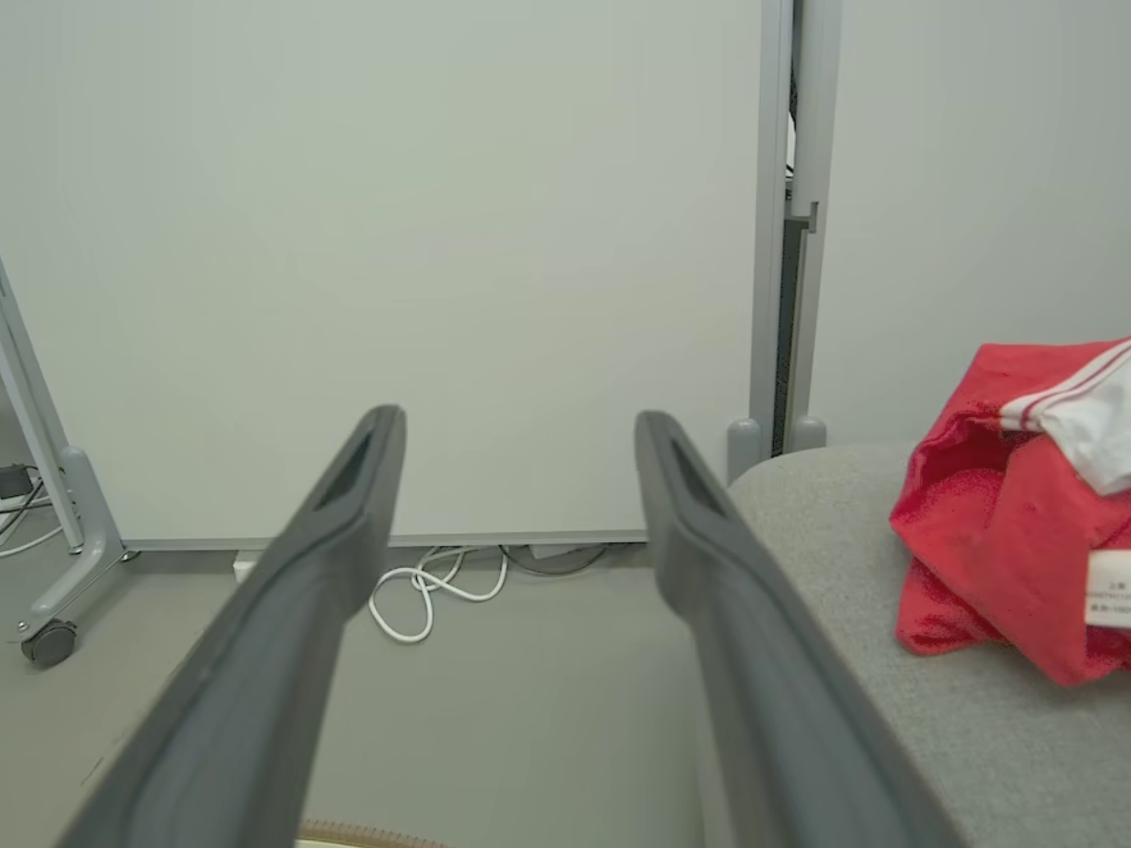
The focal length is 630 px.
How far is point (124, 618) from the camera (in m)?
0.916
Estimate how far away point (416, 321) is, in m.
0.785
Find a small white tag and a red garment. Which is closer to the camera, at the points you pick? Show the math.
Small white tag: pixel (1125, 576), depth ≈ 22.9 cm
Red garment: pixel (999, 518), depth ≈ 26.7 cm
Depths: 22.9 < 26.7
Answer: small white tag
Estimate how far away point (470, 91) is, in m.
0.676
